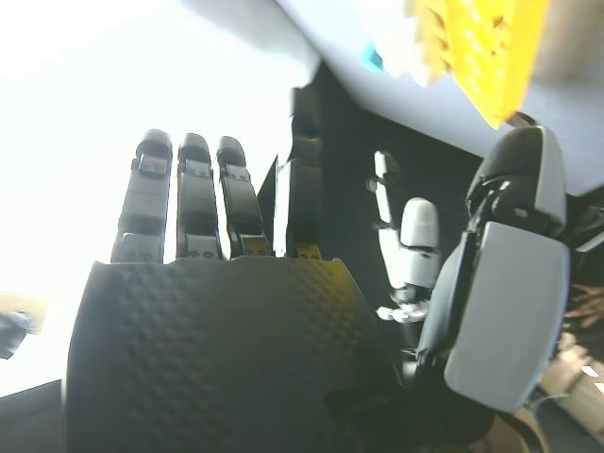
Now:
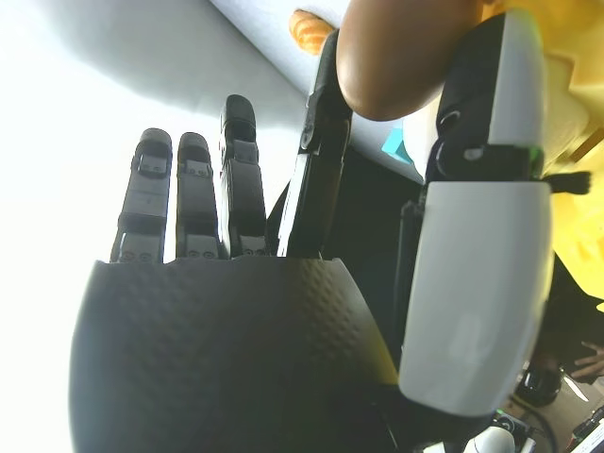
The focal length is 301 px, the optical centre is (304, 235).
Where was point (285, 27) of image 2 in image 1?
out of view
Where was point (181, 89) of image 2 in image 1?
[223, 17]
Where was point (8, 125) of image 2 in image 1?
[124, 21]
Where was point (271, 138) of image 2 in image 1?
[283, 69]
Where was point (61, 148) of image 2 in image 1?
[150, 44]
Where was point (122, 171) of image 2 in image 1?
[183, 69]
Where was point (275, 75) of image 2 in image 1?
[285, 18]
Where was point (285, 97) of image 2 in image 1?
[293, 38]
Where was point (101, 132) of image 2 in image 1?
[173, 38]
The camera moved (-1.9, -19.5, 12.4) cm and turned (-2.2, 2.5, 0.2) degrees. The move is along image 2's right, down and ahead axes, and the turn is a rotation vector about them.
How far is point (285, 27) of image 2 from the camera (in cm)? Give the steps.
Match in image 1: out of view, so can't triangulate
Depth by eye ≈ 23.7 cm
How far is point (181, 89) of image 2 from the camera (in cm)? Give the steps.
Match in image 1: (223, 17)
Lens distortion: too large to triangulate
Depth by eye ≈ 28.8 cm
